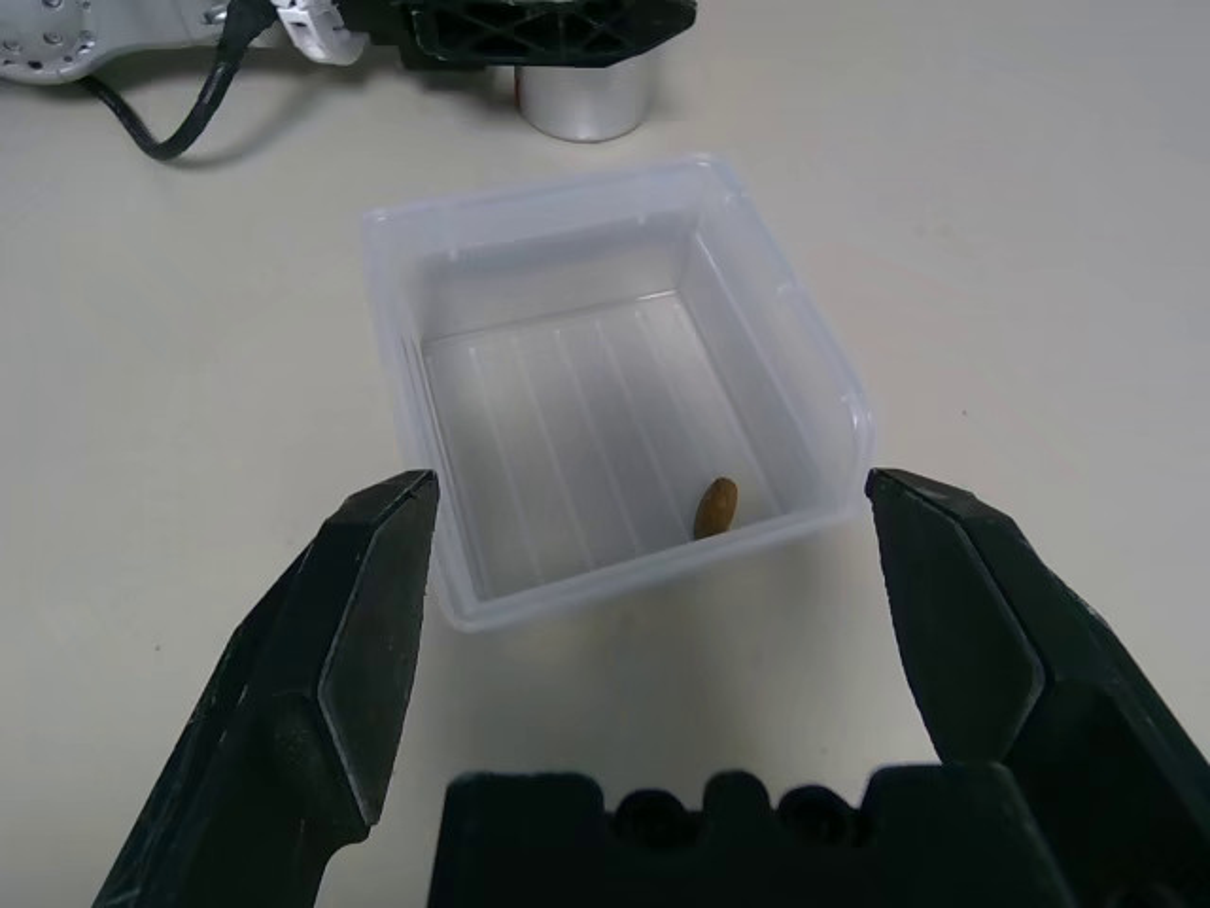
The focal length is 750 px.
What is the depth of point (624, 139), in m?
0.28
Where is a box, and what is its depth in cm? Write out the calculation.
Location: (691, 349)
Opposite edges: (575, 181), (671, 578)
Size in pixels = √((671 - 575)² + (578 - 181)²) = 408 px
True size ≈ 11.4 cm
Depth = focal length × true size / size in pixels = 750 × 11.4 / 408 = 21.0 cm
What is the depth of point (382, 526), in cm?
10.3
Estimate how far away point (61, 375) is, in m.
0.22
